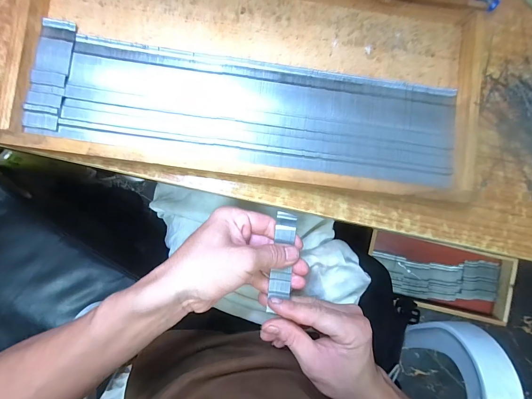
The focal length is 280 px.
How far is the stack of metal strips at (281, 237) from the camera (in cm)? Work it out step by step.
Opposite edges: (288, 212), (278, 298)
Real size ~ 8.9 cm
Size in pixels = sqrt((288 - 278)**2 + (298 - 212)**2) = 87 px
Depth = focal length * real size / size in pixels = 280 * 8.9 / 87 = 28.6 cm
